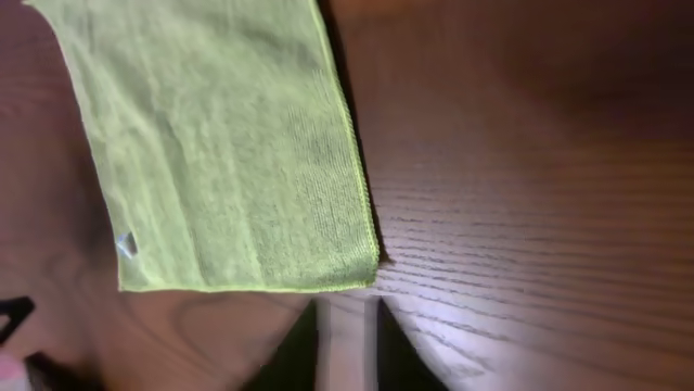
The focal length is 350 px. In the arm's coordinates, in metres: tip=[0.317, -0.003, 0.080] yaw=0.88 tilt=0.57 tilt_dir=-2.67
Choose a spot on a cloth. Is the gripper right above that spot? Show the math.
Cloth: at (210, 99)
Going straight down, the gripper lands at: (442, 228)
Offset right in the image ≈ -0.166 m
Offset up in the image ≈ 0.066 m
Image right, in the arm's axes = (cos(yaw), sin(yaw)) = (cos(0.88), sin(0.88)) = (0.637, 0.771)
Image up, in the arm's axes = (-sin(yaw), cos(yaw)) = (-0.771, 0.637)
Move = offset right * image right + offset up * image up = -0.166 * (0.637, 0.771) + 0.066 * (-0.771, 0.637) = (-0.157, -0.086) m
Target = tip + move = (0.317, -0.003) + (-0.157, -0.086) = (0.160, -0.089) m
Length of the move = sqrt((-0.157)^2 + (-0.086)^2) = 0.179 m
Lined up (within 0.02 m)? 0.179 >= 0.02, so no
